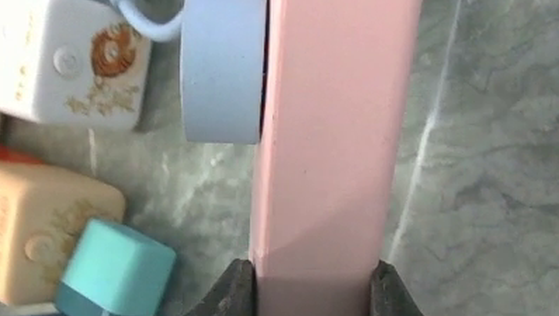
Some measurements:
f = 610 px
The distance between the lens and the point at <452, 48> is 22.1 cm.
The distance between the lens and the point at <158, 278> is 27.4 cm.
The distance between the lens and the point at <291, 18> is 10.9 cm.
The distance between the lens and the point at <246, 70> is 11.7 cm.
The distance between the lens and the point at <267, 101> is 11.6 cm.
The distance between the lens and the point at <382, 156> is 12.0 cm.
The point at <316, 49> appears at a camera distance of 11.1 cm.
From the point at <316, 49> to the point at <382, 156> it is 2.5 cm.
